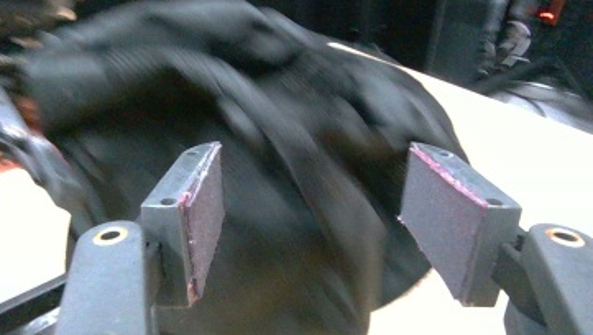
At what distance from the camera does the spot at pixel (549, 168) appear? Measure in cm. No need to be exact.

37

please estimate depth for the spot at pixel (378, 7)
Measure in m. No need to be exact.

1.06

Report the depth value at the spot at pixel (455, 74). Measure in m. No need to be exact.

1.18

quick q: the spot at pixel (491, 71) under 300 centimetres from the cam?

yes

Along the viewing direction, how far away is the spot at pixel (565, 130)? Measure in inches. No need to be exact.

17

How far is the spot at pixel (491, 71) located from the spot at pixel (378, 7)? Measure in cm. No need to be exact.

64

